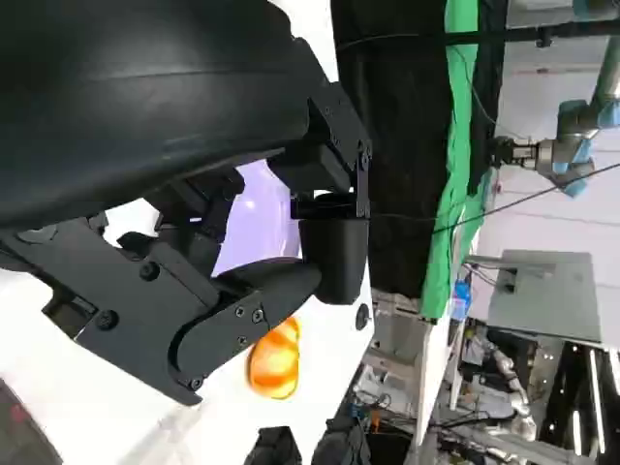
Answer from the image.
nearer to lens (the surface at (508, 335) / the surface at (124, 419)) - the surface at (124, 419)
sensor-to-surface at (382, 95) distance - 892 mm
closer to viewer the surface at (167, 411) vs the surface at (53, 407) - the surface at (53, 407)
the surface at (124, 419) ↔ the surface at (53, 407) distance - 65 mm
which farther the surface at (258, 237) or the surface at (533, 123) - the surface at (533, 123)
